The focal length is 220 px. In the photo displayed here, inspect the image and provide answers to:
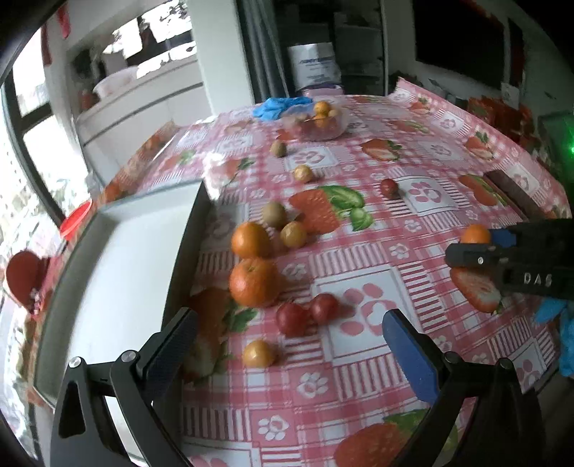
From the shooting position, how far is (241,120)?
1.705ft

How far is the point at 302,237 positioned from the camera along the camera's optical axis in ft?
0.651

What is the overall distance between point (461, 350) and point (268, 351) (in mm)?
147

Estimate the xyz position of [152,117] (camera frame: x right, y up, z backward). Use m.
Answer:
(-0.948, 0.887, -1.123)

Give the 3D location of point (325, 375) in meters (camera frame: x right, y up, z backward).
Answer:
(0.024, -0.087, -0.130)

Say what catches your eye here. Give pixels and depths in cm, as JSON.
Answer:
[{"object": "small yellow fruit", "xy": [257, 354], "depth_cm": 13.1}, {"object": "white tray", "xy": [118, 258], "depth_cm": 22.4}, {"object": "kiwi", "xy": [274, 214], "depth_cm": 21.1}, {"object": "blue glove", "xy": [276, 106], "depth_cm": 48.7}]

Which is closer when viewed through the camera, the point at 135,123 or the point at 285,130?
the point at 285,130

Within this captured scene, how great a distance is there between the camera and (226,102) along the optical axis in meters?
1.112

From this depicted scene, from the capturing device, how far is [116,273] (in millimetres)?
207

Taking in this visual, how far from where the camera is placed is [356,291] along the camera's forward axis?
0.169 m

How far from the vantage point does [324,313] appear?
0.146 meters

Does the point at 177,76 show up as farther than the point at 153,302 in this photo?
Yes

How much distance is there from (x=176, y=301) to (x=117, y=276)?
129 mm

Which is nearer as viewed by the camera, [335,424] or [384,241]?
[335,424]

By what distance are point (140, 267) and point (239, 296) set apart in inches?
5.73

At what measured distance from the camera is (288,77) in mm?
1076

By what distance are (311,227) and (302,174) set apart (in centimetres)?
8.0

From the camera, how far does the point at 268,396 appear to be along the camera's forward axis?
12.4 centimetres
